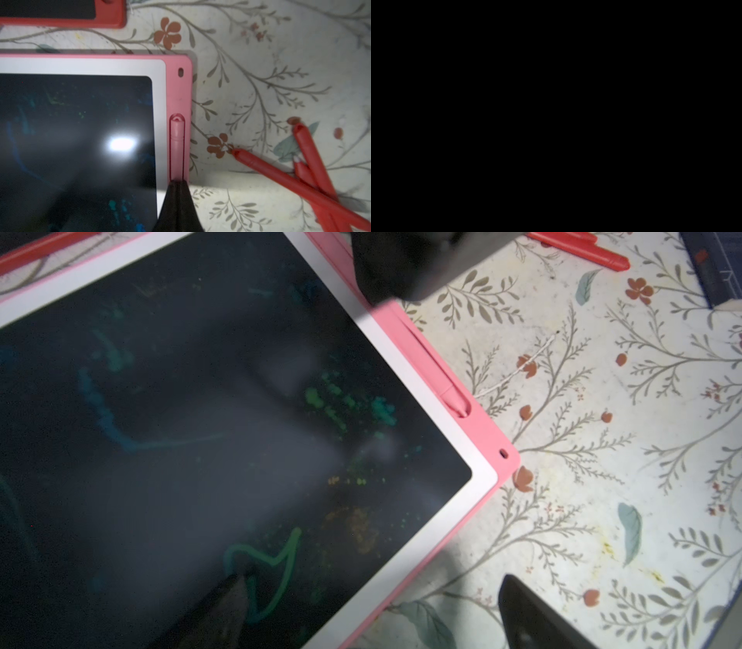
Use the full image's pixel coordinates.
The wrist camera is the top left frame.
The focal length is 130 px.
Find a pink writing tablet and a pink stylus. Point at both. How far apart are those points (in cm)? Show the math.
Pink writing tablet: pixel (158, 68), depth ~ 7.6 cm
Pink stylus: pixel (177, 149), depth ~ 8.7 cm
Gap in the image plane ~ 4.8 cm
Depth gap = 8.7 - 7.6 = 1.1 cm
Straight-line distance = sqrt(gap in the image plane**2 + depth gap**2) = sqrt(4.8**2 + 1.1**2) = 4.9 cm
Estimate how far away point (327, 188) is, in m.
0.092
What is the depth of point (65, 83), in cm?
8.1
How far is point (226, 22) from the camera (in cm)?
7.2
